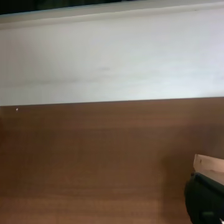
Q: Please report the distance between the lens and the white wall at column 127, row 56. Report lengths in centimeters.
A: ~74.5 cm
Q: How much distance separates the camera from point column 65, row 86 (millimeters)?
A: ~834 mm
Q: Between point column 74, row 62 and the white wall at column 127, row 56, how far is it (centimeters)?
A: ~19.7 cm
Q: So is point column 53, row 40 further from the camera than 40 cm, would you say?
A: yes
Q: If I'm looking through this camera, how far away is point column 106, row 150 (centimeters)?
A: ~72.6 cm
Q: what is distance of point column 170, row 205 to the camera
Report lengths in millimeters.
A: ~595 mm
